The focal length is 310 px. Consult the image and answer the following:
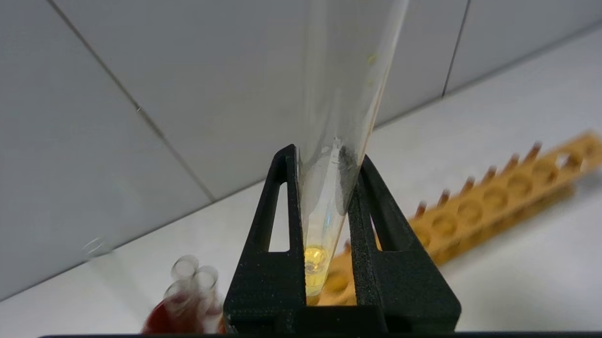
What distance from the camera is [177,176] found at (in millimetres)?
401

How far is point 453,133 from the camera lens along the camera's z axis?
1.521 ft

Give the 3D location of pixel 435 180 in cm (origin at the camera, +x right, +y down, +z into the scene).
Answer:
(18.2, 1.6, 42.6)

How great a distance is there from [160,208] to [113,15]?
0.856 ft

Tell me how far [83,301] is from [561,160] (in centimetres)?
61.5

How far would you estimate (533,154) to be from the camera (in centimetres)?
35.8

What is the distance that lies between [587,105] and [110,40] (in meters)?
0.607

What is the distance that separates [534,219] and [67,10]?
0.515 metres

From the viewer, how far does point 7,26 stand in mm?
225

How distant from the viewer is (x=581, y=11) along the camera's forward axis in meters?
0.482

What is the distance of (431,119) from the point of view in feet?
1.592

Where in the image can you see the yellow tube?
(315, 265)

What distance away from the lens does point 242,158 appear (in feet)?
1.383

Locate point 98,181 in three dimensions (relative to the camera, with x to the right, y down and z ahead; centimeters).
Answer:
(-23.6, 1.4, 35.8)

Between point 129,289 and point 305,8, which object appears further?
point 129,289

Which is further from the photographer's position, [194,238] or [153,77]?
[194,238]

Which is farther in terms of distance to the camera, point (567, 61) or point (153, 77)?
point (567, 61)

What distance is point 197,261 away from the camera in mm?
417
